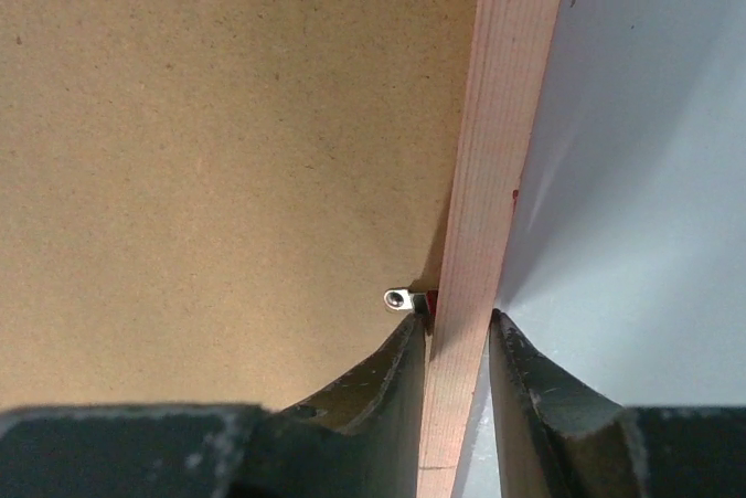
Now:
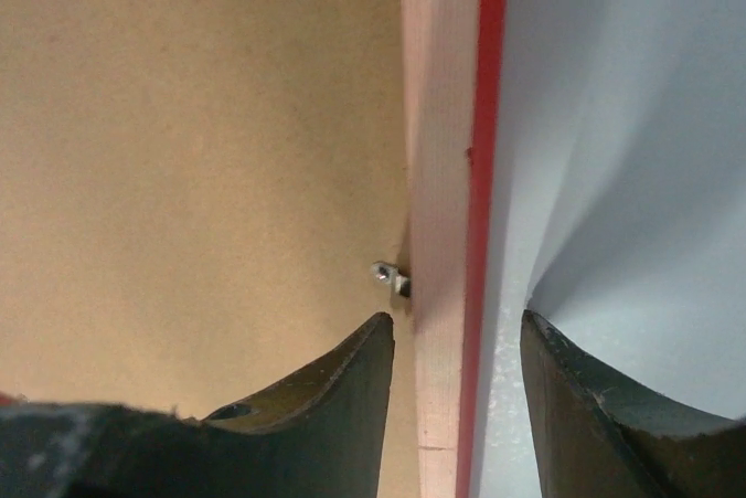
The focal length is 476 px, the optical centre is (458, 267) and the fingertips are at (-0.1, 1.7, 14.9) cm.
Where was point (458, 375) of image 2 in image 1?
[469, 397]
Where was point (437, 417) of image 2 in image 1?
[440, 438]
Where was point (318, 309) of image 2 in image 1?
[316, 336]
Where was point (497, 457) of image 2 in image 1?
[483, 471]
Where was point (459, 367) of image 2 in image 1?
[472, 388]
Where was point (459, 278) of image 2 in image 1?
[484, 310]
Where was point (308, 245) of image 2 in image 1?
[314, 272]
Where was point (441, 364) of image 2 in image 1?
[454, 387]
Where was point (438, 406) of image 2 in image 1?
[443, 428]
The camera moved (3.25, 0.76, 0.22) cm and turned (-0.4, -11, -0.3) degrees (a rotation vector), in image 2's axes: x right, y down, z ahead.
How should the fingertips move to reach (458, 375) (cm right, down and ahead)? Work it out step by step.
Match in image 1: (469, 397)
Lens distortion: small
Corrected for the turn = (469, 397) rotated by (0.4, 11, 0.3) degrees = (561, 397)
Shift in x = 561 - 458 = 103 px
Pixels from centre = 561 - 458 = 103 px
Depth = (focal length * move right - pixels from centre * move ahead) / shift = (476 * 3.25 - 103 * 0.22) / 103 = (1547 - 22.66) / 103 = 1524.34 / 103 = 14.8 cm
Right of the camera = (x - centre x) * depth / focal length = (458 - 458) * 14.8 / 476 = 0.0 cm
Down from the camera = (y - centre y) * depth / focal length = (375 - 267) * 14.8 / 476 = 3.4 cm
From the fingertips = (right, down, depth) - fingertips = (0.0, 3.4, 14.8) - (-0.1, 1.7, 14.9) = (0.1, 1.7, -0.1) cm
Between the fingers? maybe
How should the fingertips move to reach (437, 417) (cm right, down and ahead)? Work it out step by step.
Match in image 1: (440, 438)
Lens distortion: small
Corrected for the turn = (440, 438) rotated by (0.4, 11, 0.3) degrees = (531, 436)
Shift in x = 531 - 437 = 94 px
Pixels from centre = 531 - 458 = 73 px
Depth = (focal length * move right - pixels from centre * move ahead) / shift = (476 * 3.25 - 73 * 0.22) / 94 = (1547 - 16.06) / 94 = 1530.94 / 94 = 16.3 cm
Right of the camera = (x - centre x) * depth / focal length = (437 - 458) * 16.3 / 476 = -0.7 cm
Down from the camera = (y - centre y) * depth / focal length = (417 - 267) * 16.3 / 476 = 5.1 cm
From the fingertips = (right, down, depth) - fingertips = (-0.7, 5.1, 16.3) - (-0.1, 1.7, 14.9) = (-0.6, 3.4, 1.4) cm
Between the fingers? no
